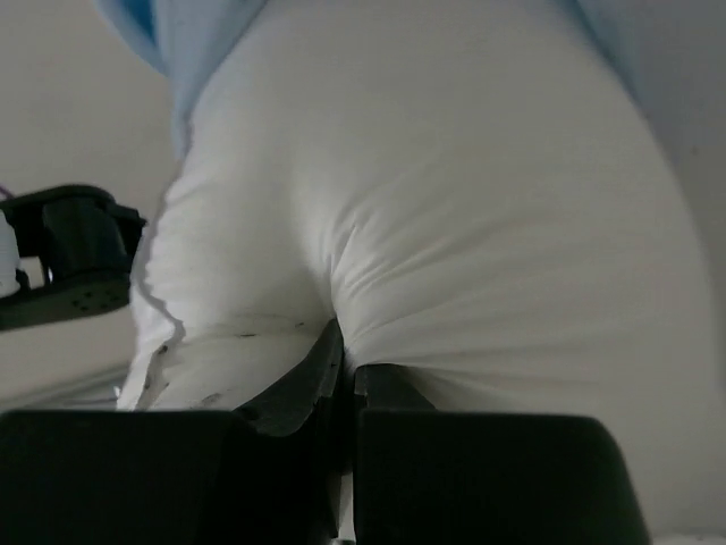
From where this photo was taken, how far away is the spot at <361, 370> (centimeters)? About 9.6cm from the camera.
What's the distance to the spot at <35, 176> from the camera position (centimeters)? The depth is 64.0cm.
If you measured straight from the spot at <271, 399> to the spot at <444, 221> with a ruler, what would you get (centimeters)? My estimate is 8.0cm.
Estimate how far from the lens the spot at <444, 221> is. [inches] 5.4in, roughly.
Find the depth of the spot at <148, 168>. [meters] It's 0.725m away.
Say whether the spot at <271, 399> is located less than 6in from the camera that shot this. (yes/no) yes
